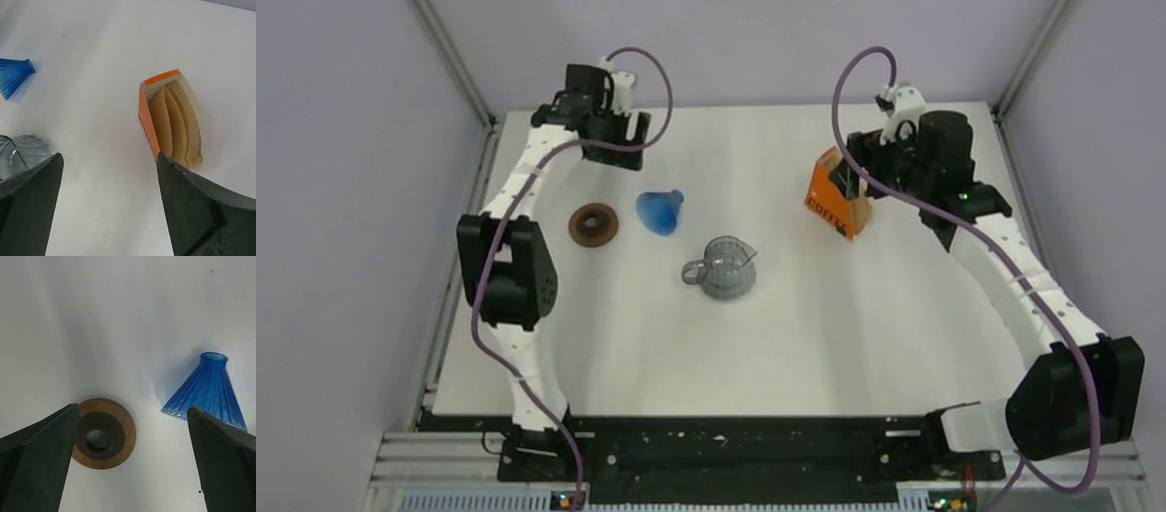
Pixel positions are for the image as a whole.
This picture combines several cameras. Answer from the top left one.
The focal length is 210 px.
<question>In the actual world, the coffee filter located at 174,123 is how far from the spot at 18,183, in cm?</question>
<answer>Approximately 23.1 centimeters.</answer>
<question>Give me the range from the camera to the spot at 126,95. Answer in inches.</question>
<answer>Approximately 15.8 inches.</answer>
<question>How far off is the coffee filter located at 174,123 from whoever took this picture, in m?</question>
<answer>Approximately 0.288 meters.</answer>
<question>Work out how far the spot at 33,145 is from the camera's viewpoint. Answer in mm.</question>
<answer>Approximately 365 millimeters.</answer>
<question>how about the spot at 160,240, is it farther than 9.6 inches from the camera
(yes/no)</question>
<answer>Yes.</answer>
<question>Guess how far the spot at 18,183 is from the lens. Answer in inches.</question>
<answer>Approximately 3.4 inches.</answer>
